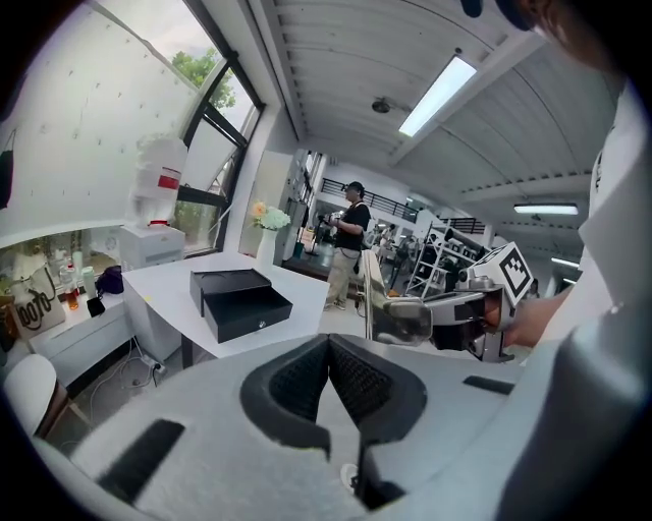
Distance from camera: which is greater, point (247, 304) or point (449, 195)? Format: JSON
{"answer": "point (449, 195)"}

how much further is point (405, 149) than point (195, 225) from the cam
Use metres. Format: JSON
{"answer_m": 0.48}

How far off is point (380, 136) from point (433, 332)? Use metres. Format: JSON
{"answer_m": 3.10}

